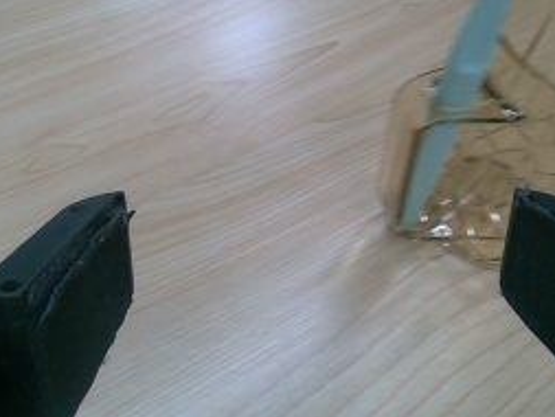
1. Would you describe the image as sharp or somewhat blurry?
The image is somewhat blurry, with soft edges and little fine detail.
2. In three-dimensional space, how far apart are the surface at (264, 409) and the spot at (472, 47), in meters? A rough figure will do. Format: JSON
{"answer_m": 0.14}
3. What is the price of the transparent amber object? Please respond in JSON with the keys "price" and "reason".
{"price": null, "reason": "The price cannot be determined from the photo."}
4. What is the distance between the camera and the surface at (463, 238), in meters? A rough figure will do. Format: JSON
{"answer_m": 0.22}
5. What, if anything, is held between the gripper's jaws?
The gripper's jaws are open and do not appear to be holding anything.
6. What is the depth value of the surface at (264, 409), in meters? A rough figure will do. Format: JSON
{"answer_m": 0.18}
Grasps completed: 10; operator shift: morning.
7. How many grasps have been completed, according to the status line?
10 grasps
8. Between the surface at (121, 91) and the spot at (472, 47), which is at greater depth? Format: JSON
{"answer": "surface at (121, 91)"}
